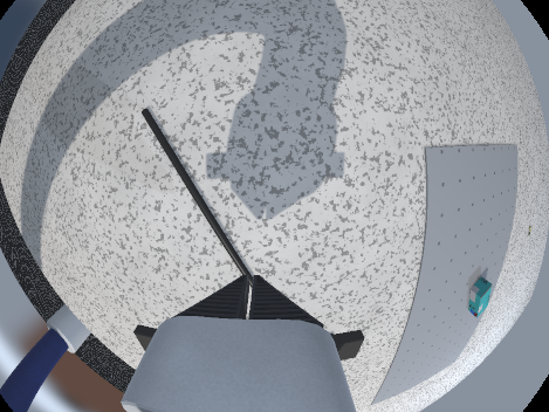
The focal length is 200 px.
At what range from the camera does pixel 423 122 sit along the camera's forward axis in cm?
14.7

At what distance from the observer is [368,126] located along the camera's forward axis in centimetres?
14.7

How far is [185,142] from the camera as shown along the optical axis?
0.144m

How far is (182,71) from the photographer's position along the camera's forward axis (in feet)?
0.424

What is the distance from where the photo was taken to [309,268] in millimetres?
173

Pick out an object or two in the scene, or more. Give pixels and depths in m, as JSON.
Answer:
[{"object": "box", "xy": [477, 296], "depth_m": 0.186}]

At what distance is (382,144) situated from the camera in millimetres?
151

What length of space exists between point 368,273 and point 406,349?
0.207 m

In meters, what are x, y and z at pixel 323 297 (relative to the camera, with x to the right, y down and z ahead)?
(0.049, 0.090, 0.182)

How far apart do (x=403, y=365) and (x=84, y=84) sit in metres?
0.614

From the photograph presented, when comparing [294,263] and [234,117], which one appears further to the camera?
[294,263]

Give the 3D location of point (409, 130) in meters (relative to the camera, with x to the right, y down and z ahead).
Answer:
(0.123, -0.069, 0.149)

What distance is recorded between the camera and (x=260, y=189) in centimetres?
15.5

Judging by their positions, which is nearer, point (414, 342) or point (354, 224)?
point (354, 224)

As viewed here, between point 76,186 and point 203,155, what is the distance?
0.518 ft

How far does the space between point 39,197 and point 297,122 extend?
0.341 metres

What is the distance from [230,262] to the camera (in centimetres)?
16.8
